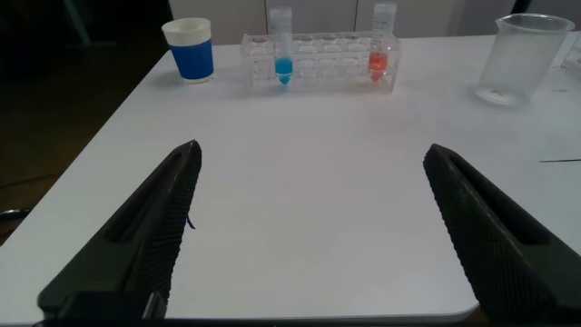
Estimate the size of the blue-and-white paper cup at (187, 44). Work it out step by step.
Real span ~ 10.5 cm
Edges: (185, 19), (190, 81)
Apparent span = sqrt((190 - 185)**2 + (81 - 19)**2) = 62 px
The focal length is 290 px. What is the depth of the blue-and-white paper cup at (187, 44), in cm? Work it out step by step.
Distance from the camera = focal length * real span / apparent span = 290 * 10.5 / 62 = 49.1 cm
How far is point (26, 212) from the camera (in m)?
1.085
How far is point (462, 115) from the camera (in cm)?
40.8
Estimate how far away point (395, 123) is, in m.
0.401
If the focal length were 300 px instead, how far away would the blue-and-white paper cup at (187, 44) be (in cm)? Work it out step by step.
Distance from the camera = focal length * real span / apparent span = 300 * 10.5 / 62 = 50.8 cm
